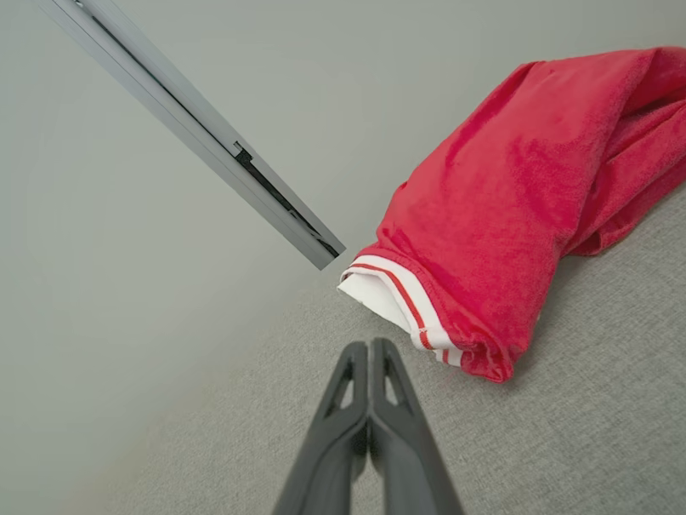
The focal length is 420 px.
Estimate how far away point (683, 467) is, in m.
0.140
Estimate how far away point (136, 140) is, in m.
0.499
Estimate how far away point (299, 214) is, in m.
0.584
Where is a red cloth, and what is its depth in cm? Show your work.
Location: (592, 131)
Edge pixels: (412, 327), (676, 47)
Size in the image = sqrt((676 - 412)**2 + (327 - 47)**2) = 385 px
Real size ~ 18.6 cm
Distance from the camera = focal length * real size / size in the image = 420 * 18.6 / 385 = 20.3 cm
